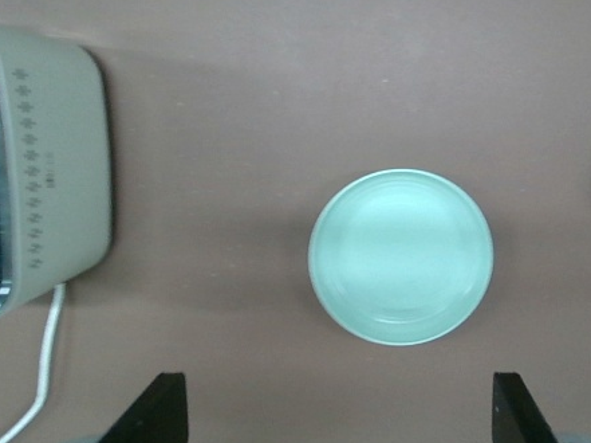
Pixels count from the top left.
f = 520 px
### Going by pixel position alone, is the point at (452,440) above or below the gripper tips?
In the frame, the point at (452,440) is below the gripper tips.

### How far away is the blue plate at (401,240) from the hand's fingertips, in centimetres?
About 42.2 cm from the blue plate at (401,240).

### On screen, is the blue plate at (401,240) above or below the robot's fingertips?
In the photo, the blue plate at (401,240) is above the robot's fingertips.

